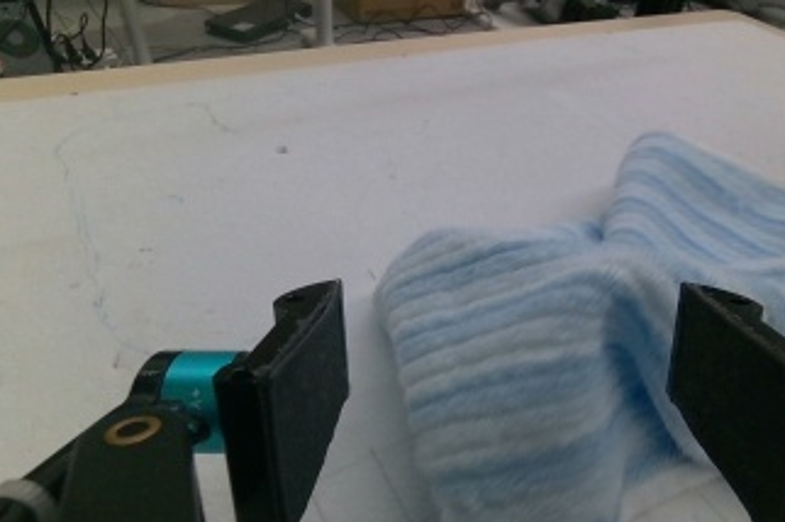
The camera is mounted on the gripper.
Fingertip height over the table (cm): 6.0
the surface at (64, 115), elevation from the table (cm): 0.0
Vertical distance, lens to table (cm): 14.3
